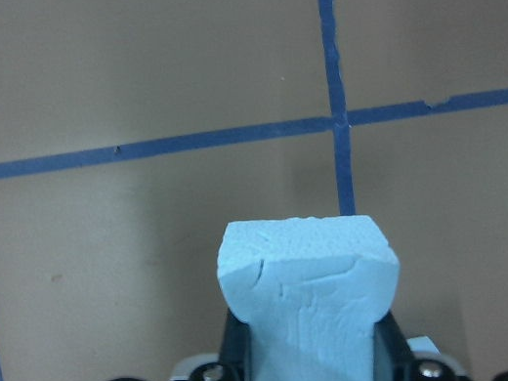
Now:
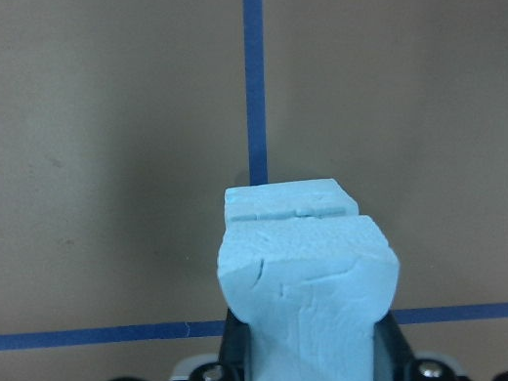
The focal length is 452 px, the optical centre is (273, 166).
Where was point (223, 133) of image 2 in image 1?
hidden
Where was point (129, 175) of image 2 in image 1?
hidden
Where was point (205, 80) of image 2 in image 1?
hidden
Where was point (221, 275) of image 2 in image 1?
moved
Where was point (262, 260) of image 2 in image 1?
moved
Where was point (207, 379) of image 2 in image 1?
on the gripper
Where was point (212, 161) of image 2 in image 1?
hidden
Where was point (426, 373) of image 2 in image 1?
on the gripper
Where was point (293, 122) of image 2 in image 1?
hidden
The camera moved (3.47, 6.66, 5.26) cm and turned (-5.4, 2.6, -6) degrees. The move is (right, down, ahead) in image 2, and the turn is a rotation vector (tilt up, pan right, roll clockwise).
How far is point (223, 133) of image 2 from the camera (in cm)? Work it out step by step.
Match in image 1: hidden, so can't triangulate
Depth by eye ≈ 24.6 cm
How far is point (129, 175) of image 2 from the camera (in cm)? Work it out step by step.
Match in image 1: hidden, so can't triangulate
Depth by eye ≈ 24.7 cm
